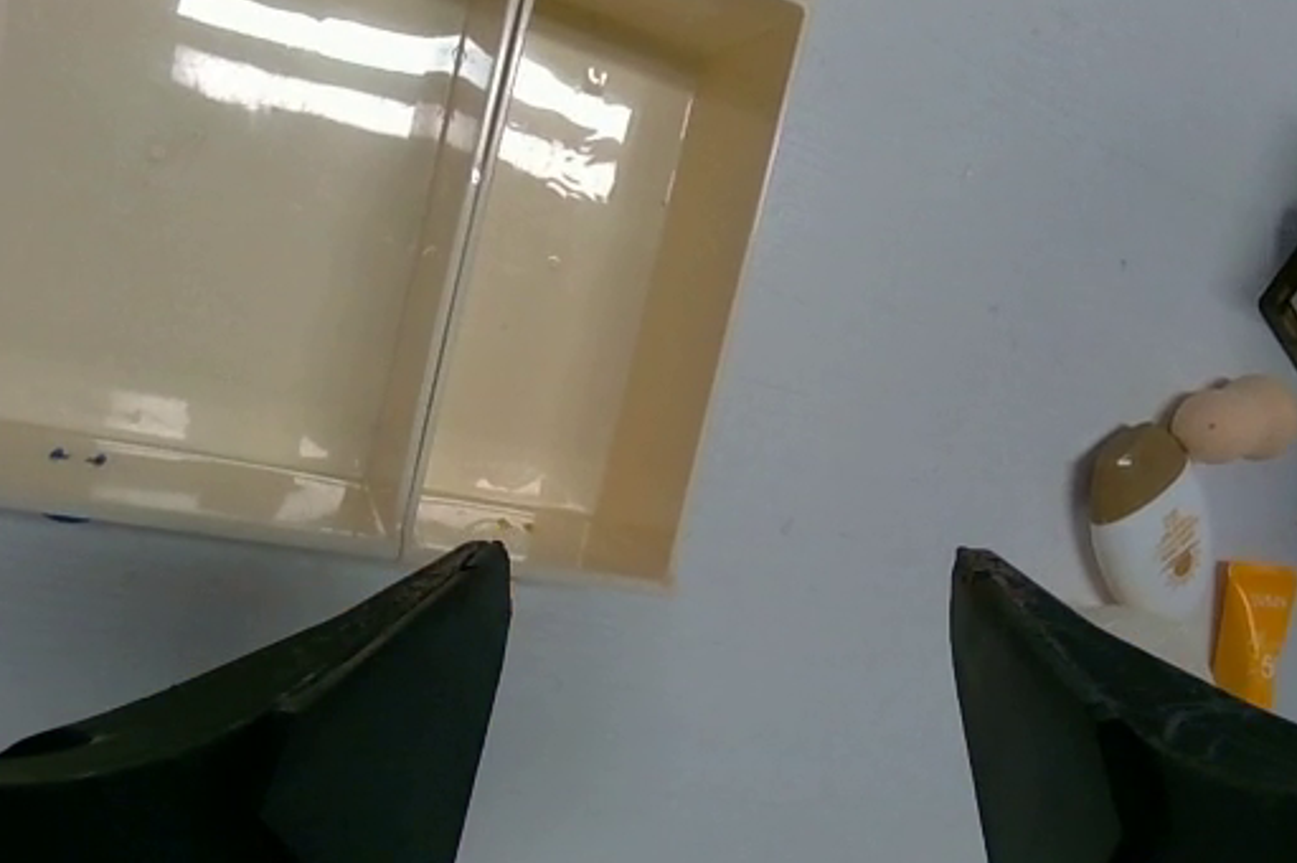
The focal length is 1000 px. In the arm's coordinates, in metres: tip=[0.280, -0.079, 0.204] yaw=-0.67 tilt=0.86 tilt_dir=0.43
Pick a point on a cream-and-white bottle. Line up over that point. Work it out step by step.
Cream-and-white bottle: pixel (1148, 508)
Spot straight below the gripper: (468, 433)
Offset right in the picture ≈ 0.274 m
Offset up in the picture ≈ -0.045 m
Picture right, in the arm's axes = (cos(yaw), sin(yaw)) = (cos(-0.67), sin(-0.67)) = (0.784, -0.621)
Picture up, in the arm's axes = (-sin(yaw), cos(yaw)) = (0.621, 0.784)
Move = offset right × picture right + offset up × picture up = 0.274 × (0.784, -0.621) + (-0.045) × (0.621, 0.784) = (0.187, -0.205) m
Goal = tip + move = (0.280, -0.079) + (0.187, -0.205) = (0.467, -0.284) m
Length of the move = √(0.187² + (-0.205)²) = 0.277 m
Lined up before the move (within 0.02 m)? 0.277 ≥ 0.02, so no
